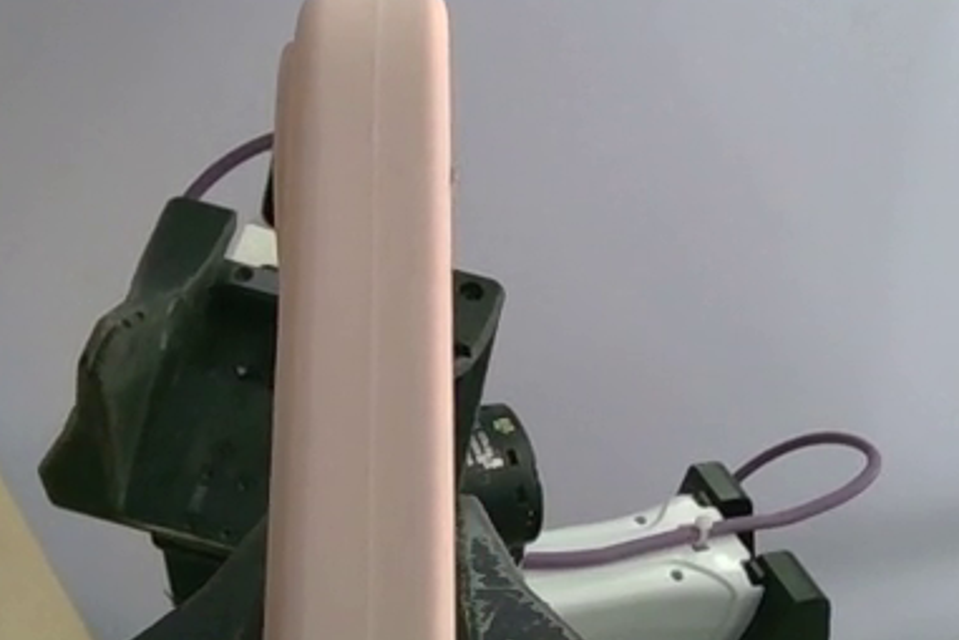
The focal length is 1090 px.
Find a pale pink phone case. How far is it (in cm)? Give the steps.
Location: (361, 462)
Endpoints: (275, 453), (451, 453)
Apparent size = 451 - 275 = 176 px
Real size ≈ 1.2 cm
Depth = focal length · real size / apparent size = 1090 · 1.2 / 176 = 7.4 cm
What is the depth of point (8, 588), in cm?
70.6
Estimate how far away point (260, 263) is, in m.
0.343
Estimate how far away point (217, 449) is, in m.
0.297
